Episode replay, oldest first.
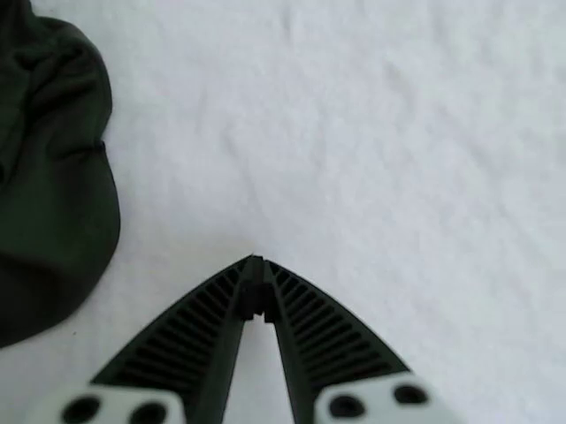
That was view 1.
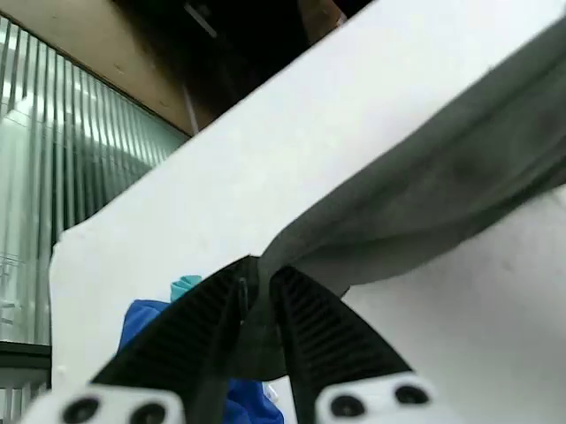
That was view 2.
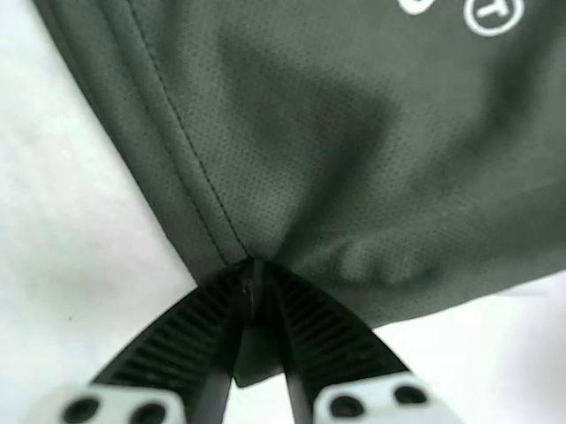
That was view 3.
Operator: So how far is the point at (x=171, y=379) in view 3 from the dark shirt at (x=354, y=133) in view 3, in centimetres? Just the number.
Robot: 7.5
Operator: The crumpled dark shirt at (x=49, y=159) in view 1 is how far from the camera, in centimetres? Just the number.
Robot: 12.3
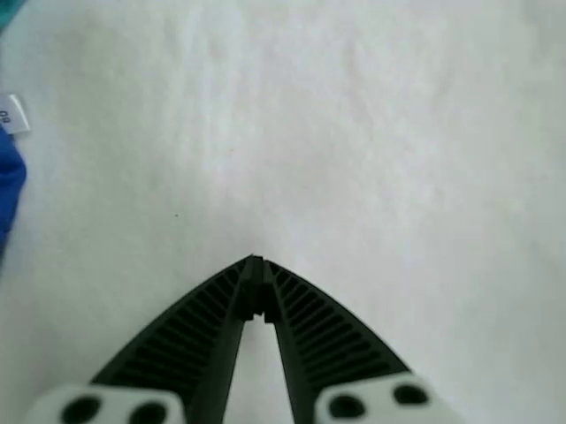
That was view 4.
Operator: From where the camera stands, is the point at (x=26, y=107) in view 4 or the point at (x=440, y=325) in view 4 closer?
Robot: point at (x=440, y=325) in view 4
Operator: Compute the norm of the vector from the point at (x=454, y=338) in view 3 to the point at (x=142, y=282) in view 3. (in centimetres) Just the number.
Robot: 10.1
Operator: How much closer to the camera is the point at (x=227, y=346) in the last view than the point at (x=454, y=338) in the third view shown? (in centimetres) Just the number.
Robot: 3.2
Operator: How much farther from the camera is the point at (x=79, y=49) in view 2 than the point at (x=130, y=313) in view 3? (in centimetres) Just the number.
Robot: 106.1
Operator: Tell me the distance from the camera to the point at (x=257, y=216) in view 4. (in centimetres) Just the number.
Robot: 13.9
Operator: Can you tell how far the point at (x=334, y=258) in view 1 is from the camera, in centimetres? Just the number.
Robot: 13.3
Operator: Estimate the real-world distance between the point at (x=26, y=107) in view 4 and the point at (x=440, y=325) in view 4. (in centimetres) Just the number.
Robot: 16.8
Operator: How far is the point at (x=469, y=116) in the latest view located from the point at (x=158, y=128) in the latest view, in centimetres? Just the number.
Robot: 10.6
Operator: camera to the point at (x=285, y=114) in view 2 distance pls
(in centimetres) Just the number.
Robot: 51.3
